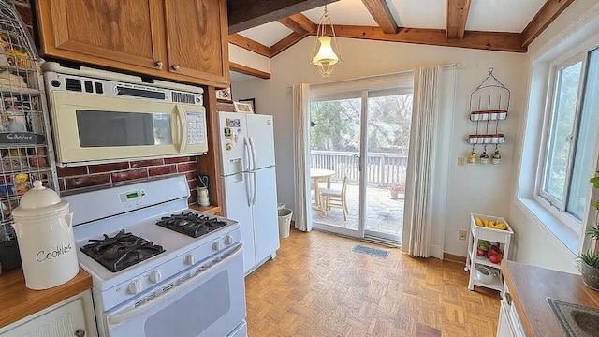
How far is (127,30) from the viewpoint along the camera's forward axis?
1331mm

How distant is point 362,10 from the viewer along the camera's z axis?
8.32 ft

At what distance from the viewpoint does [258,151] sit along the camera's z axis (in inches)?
102

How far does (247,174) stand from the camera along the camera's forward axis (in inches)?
96.0

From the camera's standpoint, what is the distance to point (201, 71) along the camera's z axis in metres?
1.71

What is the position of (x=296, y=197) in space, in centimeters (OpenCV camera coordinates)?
(-5, 41, 361)

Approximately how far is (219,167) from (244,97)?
2134mm

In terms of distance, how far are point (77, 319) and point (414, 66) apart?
319 cm

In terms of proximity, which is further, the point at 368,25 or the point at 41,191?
the point at 368,25

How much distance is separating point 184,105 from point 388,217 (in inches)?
112

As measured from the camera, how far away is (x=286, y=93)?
140 inches

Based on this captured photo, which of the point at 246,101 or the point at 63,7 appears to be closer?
the point at 63,7

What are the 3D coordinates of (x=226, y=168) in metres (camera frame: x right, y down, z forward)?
(-0.66, 0.00, 2.27)

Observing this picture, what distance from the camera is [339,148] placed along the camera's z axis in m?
3.41

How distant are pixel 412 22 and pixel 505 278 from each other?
2.40 metres

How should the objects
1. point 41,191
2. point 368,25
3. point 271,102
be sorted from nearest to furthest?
point 41,191 < point 368,25 < point 271,102

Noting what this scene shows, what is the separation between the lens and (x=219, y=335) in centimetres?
144

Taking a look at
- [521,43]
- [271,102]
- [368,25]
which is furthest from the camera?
[271,102]

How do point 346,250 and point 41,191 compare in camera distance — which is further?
point 346,250

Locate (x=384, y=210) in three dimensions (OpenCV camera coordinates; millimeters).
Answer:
(1136, 559, 3361)

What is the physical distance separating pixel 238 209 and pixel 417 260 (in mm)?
2058

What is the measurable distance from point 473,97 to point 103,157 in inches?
119

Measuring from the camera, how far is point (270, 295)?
2.28 metres
